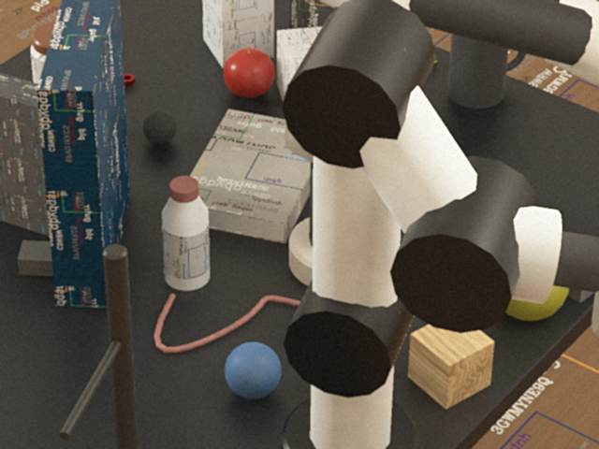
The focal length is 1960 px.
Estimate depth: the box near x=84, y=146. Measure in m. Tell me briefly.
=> It's about 1.95 m away.
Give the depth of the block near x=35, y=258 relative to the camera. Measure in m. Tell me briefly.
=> Roughly 2.12 m from the viewpoint.
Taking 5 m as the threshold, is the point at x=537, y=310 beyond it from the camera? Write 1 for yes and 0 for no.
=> 0
